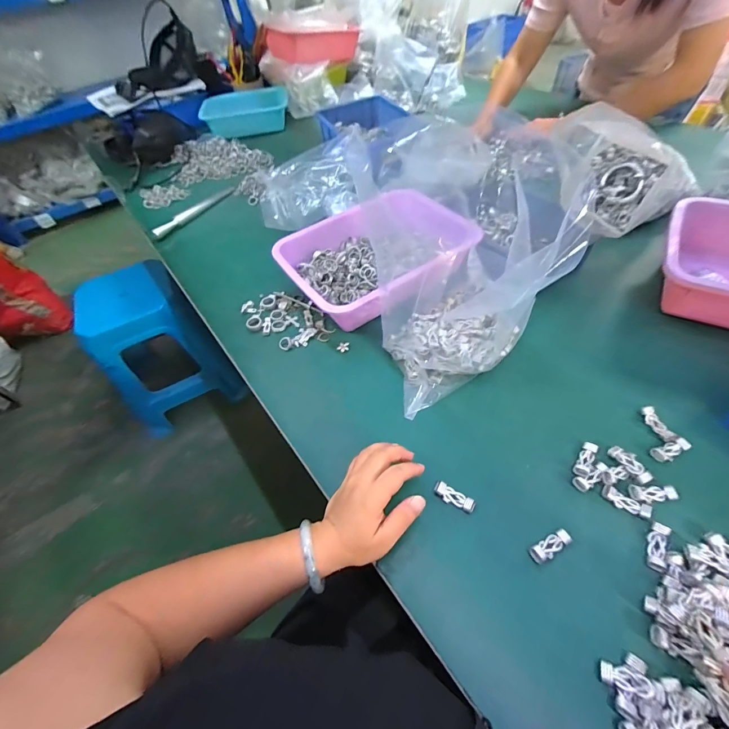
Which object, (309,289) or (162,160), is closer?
(309,289)

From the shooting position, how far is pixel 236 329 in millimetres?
577

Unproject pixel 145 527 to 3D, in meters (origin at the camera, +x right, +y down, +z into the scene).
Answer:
(-0.733, 0.543, 1.166)

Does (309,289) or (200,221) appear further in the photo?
(200,221)

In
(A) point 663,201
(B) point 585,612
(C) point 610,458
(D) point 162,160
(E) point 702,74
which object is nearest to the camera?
(B) point 585,612

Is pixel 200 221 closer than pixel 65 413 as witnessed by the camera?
Yes

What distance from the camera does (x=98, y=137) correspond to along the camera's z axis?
1018 mm

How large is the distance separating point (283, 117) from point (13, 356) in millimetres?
1409

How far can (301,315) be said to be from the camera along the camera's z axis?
0.59 m

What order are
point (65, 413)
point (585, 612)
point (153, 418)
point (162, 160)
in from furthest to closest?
point (65, 413) > point (153, 418) > point (162, 160) > point (585, 612)

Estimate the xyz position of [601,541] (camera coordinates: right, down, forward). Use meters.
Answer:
(0.238, 0.177, 0.350)

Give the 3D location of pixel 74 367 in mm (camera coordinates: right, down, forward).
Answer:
(-1310, 11, 1574)

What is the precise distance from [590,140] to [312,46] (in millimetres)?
955

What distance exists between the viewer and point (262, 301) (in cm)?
61.0

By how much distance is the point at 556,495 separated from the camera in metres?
0.38

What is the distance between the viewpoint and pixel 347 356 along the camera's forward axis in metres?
0.53

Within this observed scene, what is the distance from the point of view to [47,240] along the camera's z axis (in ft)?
6.97

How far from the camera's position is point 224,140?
3.368 ft

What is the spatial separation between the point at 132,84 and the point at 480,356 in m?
1.33

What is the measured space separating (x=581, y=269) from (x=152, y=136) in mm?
1114

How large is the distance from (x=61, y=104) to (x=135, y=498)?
220.4 cm

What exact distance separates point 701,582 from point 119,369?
1.32 m

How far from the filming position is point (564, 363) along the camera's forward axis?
1.643 ft
